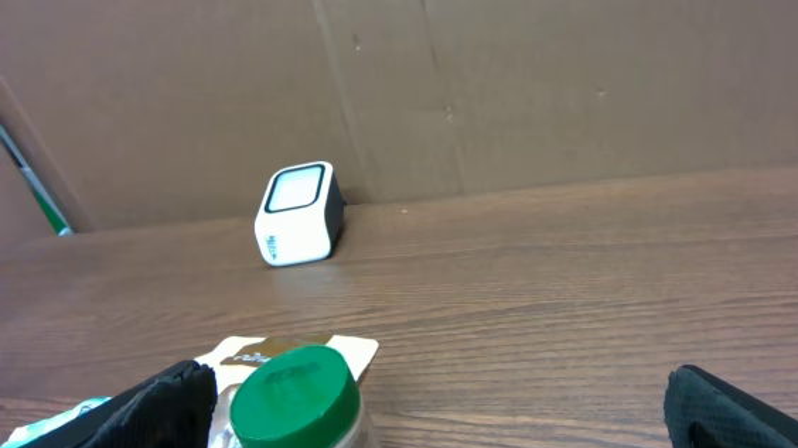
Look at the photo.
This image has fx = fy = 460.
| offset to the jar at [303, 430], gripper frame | Left by 7.0 centimeters, down by 11.3 centimeters, forward by 8.5 centimeters |
